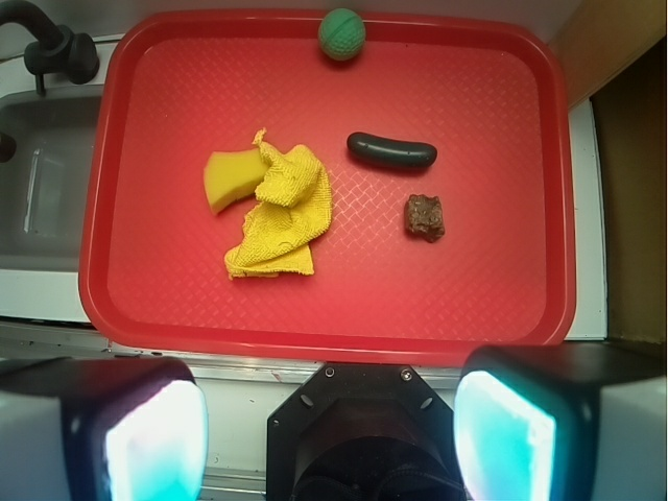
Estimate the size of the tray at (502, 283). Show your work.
True size ≈ 41.3 cm
Edges: (90, 176), (571, 196)
Size in pixels = √((571 - 90)² + (196 - 176)²) = 481 px
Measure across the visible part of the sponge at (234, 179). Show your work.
True size ≈ 4.4 cm
Edges: (220, 151), (244, 197)
Size in pixels = √((244 - 220)² + (197 - 151)²) = 52 px
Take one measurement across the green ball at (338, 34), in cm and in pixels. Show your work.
True size ≈ 4.0 cm
Edges: (318, 34), (365, 34)
Size in pixels = 365 - 318 = 47 px
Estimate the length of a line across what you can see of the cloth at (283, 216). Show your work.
True size ≈ 10.4 cm
Edges: (269, 275), (301, 145)
Size in pixels = √((301 - 269)² + (275 - 145)²) = 134 px
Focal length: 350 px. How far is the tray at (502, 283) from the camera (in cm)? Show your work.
Depth = focal length · true size / size in pixels = 350 · 41.3 / 481 = 30.1 cm
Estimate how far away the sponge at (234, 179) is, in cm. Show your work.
Depth = focal length · true size / size in pixels = 350 · 4.4 / 52 = 29.6 cm
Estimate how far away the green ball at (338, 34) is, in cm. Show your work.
Depth = focal length · true size / size in pixels = 350 · 4.0 / 47 = 29.8 cm
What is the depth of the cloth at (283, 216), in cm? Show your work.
Depth = focal length · true size / size in pixels = 350 · 10.4 / 134 = 27.2 cm
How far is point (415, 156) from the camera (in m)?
0.27
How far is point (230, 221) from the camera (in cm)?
29.6
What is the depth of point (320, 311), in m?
0.29
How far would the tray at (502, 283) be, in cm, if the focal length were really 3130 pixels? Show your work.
Depth = focal length · true size / size in pixels = 3130 · 41.3 / 481 = 268.8 cm
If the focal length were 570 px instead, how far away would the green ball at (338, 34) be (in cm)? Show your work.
Depth = focal length · true size / size in pixels = 570 · 4.0 / 47 = 48.5 cm
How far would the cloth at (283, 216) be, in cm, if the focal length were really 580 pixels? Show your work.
Depth = focal length · true size / size in pixels = 580 · 10.4 / 134 = 45.0 cm
